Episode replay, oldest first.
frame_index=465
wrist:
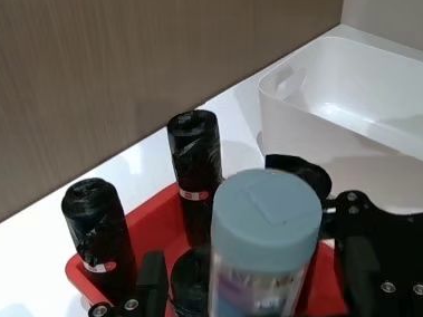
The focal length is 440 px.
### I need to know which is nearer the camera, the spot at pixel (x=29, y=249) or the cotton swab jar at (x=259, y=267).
The cotton swab jar at (x=259, y=267).

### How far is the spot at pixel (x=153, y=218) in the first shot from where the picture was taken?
45.7 cm.

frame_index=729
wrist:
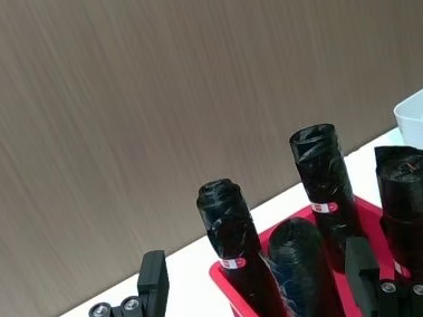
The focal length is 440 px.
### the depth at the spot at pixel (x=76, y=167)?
54.4 cm.

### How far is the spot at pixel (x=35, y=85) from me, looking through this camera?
50.0 cm.

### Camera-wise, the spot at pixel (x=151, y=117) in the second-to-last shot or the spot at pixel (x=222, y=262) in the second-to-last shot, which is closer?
The spot at pixel (x=222, y=262) in the second-to-last shot.

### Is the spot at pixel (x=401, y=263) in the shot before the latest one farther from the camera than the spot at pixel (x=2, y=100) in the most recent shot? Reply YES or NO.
NO.

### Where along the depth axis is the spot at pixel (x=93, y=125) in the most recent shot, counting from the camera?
53.8 cm.

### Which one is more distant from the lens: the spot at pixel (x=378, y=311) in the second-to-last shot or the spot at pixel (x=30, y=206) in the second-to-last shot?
The spot at pixel (x=30, y=206) in the second-to-last shot.

